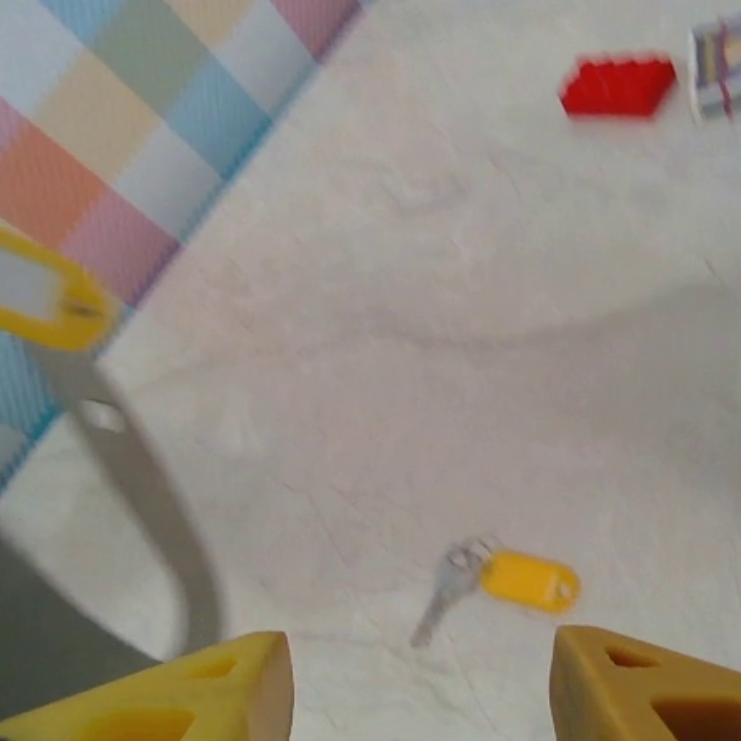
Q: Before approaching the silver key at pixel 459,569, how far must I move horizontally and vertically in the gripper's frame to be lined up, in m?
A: Right 0.023 metres / down 0.145 metres.
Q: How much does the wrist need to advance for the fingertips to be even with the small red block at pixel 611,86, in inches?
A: Roughly 15.4 inches.
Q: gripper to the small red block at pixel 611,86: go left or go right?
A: Right.
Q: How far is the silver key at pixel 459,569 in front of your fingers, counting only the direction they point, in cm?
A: Roughly 19.9 centimetres.
